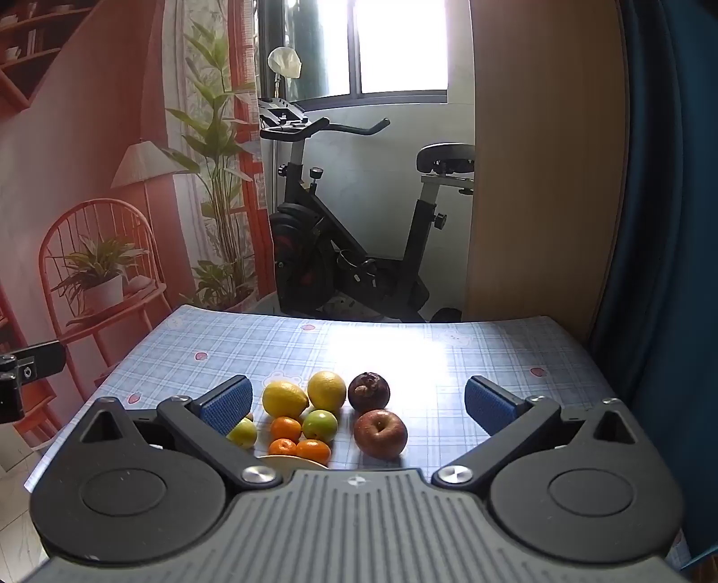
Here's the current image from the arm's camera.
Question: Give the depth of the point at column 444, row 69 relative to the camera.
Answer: 120.6 cm

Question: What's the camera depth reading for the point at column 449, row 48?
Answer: 105.5 cm

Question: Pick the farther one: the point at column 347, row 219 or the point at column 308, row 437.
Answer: The point at column 347, row 219

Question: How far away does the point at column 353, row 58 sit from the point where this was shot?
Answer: 131.3 cm

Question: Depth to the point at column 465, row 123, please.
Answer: 113.3 cm

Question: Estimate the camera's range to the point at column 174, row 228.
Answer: 96.1 cm

